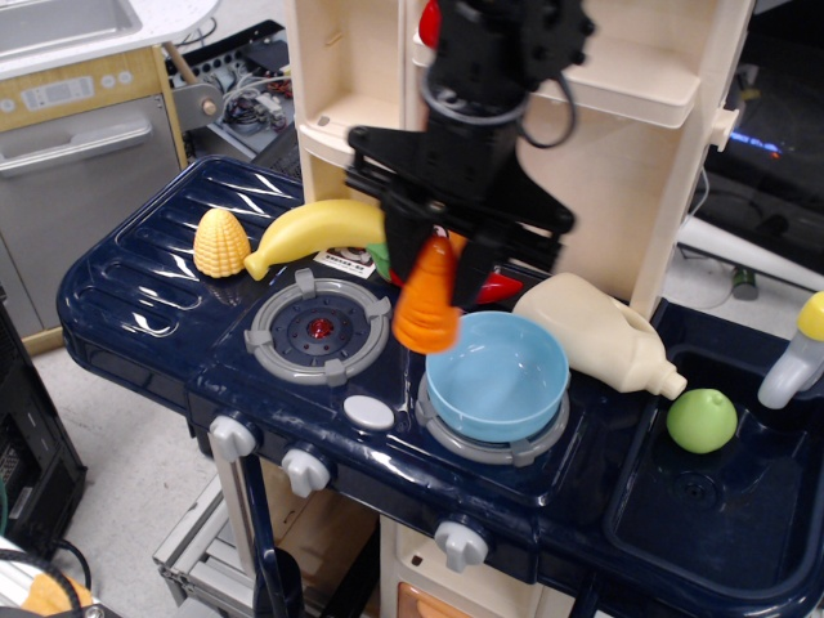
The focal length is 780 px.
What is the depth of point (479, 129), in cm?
28.7
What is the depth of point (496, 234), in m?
0.323
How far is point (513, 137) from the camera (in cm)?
31.9
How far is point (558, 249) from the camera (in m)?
0.326
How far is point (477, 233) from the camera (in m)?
0.328
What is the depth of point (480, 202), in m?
0.313
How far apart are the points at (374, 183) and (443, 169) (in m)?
0.044
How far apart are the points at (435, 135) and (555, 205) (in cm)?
5.7
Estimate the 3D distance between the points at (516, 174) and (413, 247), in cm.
6.2
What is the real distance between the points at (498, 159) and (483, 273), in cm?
5.1
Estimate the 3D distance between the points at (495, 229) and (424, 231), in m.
0.050
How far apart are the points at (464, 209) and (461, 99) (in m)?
0.065
